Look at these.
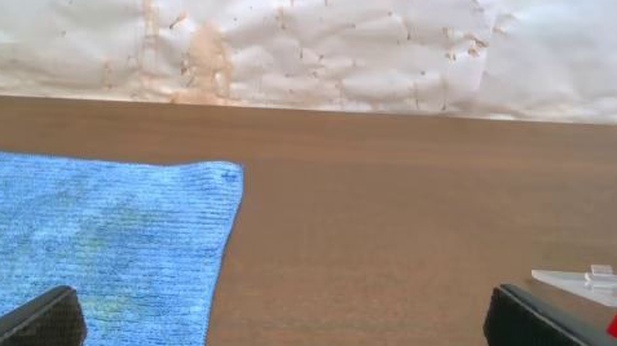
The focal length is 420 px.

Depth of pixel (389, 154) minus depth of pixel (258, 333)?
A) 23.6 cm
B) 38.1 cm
A
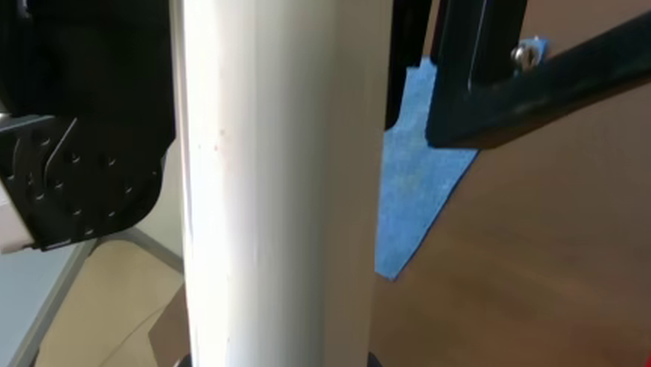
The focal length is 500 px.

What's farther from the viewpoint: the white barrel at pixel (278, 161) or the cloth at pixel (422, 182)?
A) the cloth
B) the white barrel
A
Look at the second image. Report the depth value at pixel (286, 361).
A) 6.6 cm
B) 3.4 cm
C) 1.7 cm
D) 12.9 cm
A
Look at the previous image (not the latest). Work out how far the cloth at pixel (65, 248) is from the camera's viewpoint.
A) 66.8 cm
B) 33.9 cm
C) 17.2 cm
B
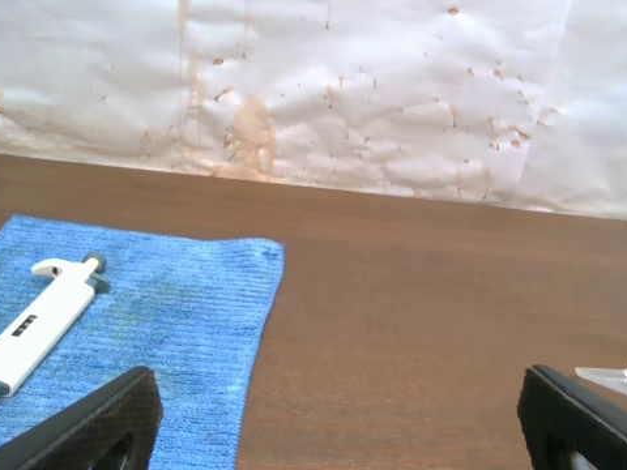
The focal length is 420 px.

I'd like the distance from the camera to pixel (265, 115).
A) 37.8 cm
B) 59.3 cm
B
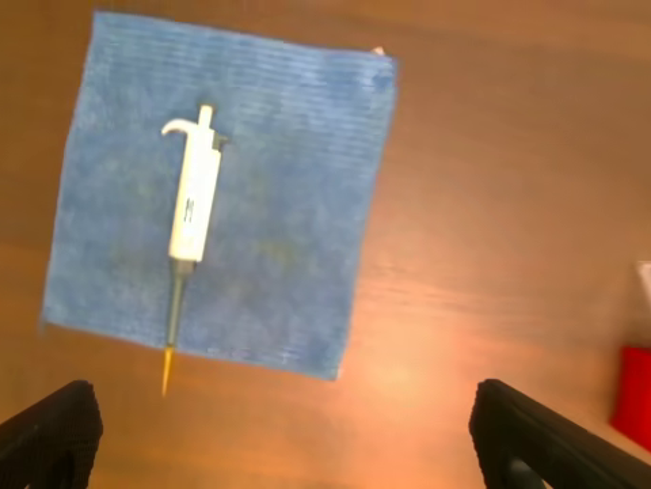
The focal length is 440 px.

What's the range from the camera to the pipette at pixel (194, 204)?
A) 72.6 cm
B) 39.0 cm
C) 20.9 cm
B
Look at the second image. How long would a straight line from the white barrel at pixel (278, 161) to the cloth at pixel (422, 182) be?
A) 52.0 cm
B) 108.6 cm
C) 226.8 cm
A
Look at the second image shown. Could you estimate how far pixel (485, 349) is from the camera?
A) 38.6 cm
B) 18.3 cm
A
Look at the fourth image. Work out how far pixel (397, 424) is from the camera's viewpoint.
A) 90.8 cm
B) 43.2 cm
B
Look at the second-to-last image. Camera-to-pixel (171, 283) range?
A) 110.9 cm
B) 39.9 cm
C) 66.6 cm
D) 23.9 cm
B
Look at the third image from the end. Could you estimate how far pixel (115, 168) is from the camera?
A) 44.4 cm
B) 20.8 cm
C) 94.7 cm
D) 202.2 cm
B
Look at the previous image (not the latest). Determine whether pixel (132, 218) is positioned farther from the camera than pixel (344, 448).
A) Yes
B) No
A
